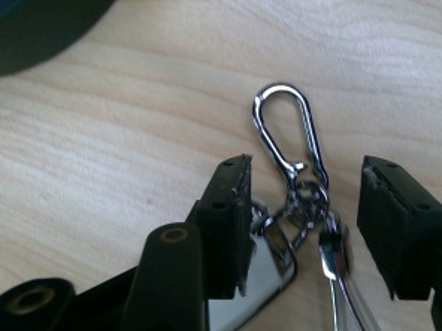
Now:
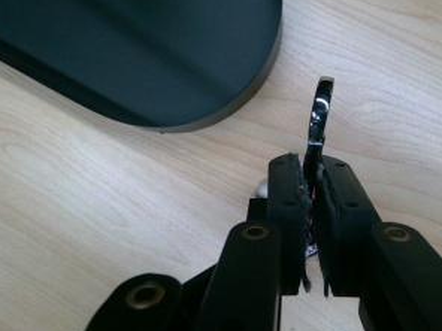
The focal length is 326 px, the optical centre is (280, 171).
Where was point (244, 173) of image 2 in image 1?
[120, 140]
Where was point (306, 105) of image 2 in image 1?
[216, 5]
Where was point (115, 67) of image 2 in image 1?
out of view
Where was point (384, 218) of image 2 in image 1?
hidden
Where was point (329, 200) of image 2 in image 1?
on the gripper
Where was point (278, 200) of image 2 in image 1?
on the gripper
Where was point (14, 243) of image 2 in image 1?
out of view
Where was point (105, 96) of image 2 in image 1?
out of view
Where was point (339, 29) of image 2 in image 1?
out of view
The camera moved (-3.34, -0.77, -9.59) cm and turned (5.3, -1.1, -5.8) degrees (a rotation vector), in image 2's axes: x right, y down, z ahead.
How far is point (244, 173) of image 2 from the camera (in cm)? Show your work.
In image 1: (120, 140)
Lens distortion: small
Corrected for the turn = (120, 140) rotated by (-5.3, 1.1, 5.8) degrees = (131, 155)
Shift in x = 131 − 244 = -113 px
Pixels from centre = 131 − 280 = -149 px
Depth = (focal length × move right − pixels from centre × move ahead) / shift = (326 × (-3.34) − (-149) × (-9.59)) / (-113) = (-1088.84 − 1428.91) / (-113) = -2517.75 / (-113) = 22.3 cm
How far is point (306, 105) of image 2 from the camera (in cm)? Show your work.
In image 1: (216, 5)
Lens distortion: small
Corrected for the turn = (216, 5) rotated by (-5.3, 1.1, 5.8) degrees = (240, 37)
Shift in y = 37 − 105 = -68 px
Pixels from centre = 37 − 171 = -134 px
Depth = (focal length × move down − pixels from centre × move ahead) / shift = (326 × (-0.77) − (-134) × (-9.59)) / (-68) = (-251.02 − 1285.06) / (-68) = -1536.08 / (-68) = 22.6 cm
